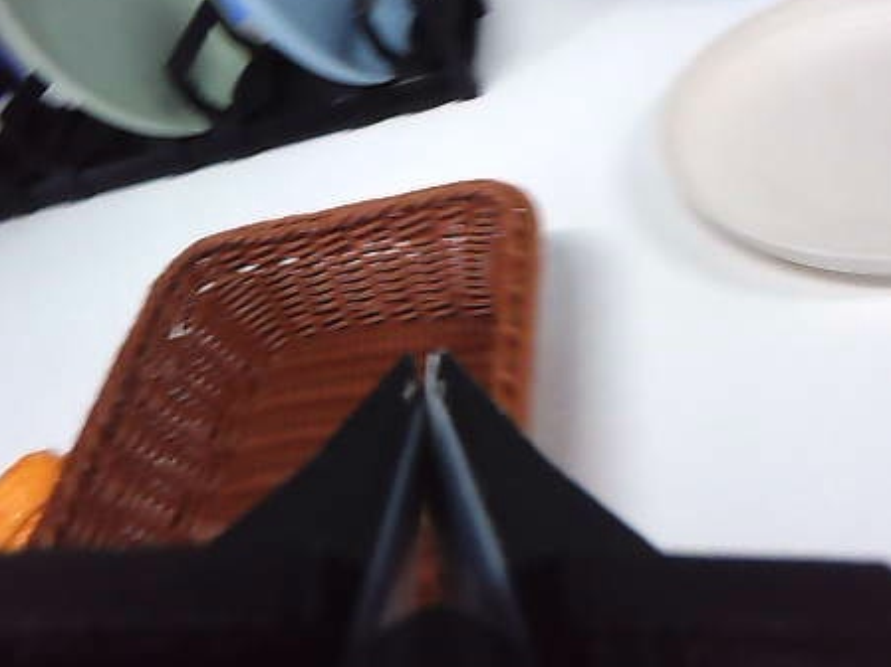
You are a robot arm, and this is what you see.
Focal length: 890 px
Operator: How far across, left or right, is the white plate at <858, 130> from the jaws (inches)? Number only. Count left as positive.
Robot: -8.1
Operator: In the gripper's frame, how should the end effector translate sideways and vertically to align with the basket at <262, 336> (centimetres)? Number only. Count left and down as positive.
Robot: (8.5, 15.8)
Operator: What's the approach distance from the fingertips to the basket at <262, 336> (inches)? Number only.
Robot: 11.9
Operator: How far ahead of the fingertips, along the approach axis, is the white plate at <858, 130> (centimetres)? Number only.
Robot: 30.6
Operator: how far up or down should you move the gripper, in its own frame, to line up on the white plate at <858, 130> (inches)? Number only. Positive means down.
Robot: 1.9
